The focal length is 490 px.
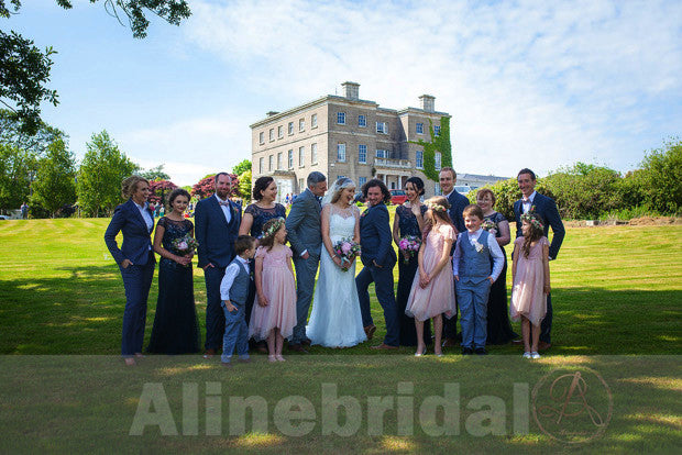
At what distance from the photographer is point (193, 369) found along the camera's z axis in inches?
207

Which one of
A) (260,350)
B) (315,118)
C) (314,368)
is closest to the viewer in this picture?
(314,368)

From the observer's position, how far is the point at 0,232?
3011 centimetres

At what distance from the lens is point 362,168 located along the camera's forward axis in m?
56.0

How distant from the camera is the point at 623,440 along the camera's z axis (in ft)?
11.4

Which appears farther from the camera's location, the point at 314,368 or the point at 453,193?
the point at 453,193

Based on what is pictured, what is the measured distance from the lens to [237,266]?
5582 mm

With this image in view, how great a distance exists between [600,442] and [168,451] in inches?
118

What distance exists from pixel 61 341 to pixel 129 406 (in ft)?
11.1

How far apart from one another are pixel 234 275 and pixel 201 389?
54.5 inches

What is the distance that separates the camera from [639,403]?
416 cm

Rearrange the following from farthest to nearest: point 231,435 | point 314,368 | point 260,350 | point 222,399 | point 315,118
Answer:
1. point 315,118
2. point 260,350
3. point 314,368
4. point 222,399
5. point 231,435

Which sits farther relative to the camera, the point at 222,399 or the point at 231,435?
the point at 222,399

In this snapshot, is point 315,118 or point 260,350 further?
point 315,118

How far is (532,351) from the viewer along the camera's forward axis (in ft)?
19.2

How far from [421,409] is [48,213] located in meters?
65.6

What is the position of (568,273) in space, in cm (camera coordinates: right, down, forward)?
(671, 135, 1452)

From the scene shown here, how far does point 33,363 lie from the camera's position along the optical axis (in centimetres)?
555

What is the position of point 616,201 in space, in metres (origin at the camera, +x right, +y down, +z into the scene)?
(14.29, -1.34, 25.48)

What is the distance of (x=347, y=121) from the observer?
54469 millimetres

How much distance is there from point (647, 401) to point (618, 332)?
123 inches

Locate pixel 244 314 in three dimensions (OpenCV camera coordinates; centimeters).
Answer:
(-114, 104, 582)

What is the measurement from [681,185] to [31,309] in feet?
85.6
